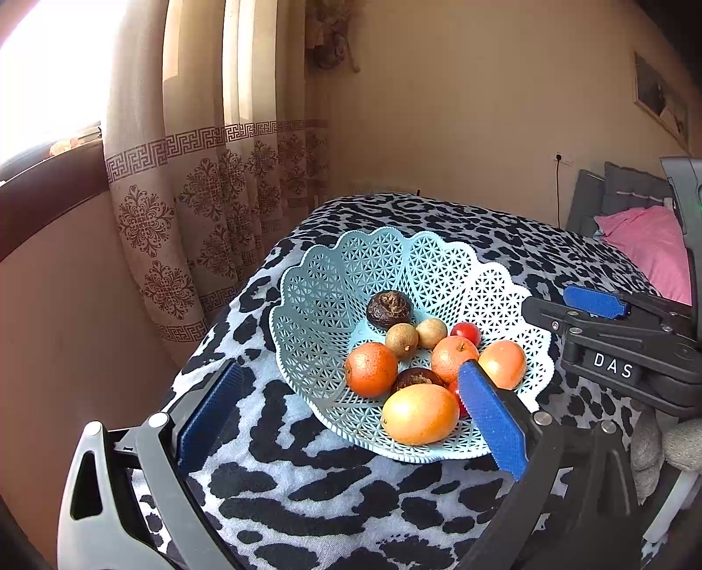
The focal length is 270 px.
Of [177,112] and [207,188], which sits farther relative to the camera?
[207,188]

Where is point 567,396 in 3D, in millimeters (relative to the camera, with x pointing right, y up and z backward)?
(201, -99, -172)

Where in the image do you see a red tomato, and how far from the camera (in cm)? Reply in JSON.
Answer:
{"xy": [466, 333], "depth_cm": 21.1}

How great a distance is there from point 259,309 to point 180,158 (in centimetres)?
44.2

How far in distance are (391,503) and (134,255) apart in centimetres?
58.7

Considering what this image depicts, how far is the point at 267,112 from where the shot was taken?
0.787m

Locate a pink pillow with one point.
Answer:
(649, 245)

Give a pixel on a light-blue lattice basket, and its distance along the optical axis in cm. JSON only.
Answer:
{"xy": [333, 307], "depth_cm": 23.7}

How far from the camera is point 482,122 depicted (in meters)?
1.237

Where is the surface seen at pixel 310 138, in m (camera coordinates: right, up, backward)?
(-0.219, 0.860, -1.376)

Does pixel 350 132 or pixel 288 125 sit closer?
pixel 288 125

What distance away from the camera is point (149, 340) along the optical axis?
0.516 metres

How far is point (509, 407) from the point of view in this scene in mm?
72

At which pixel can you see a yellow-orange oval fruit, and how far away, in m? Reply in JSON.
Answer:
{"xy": [420, 419], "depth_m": 0.126}

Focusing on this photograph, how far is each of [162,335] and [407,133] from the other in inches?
61.08

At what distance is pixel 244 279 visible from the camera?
0.740 m

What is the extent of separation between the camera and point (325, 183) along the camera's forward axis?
1597mm

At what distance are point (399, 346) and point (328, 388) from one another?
6.2 cm

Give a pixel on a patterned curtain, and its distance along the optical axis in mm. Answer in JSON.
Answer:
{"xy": [210, 197], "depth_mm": 526}

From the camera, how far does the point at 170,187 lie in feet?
1.321

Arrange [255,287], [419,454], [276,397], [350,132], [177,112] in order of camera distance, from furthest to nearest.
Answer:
[350,132] > [177,112] > [255,287] > [276,397] > [419,454]

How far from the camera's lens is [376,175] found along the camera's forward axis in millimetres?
1563
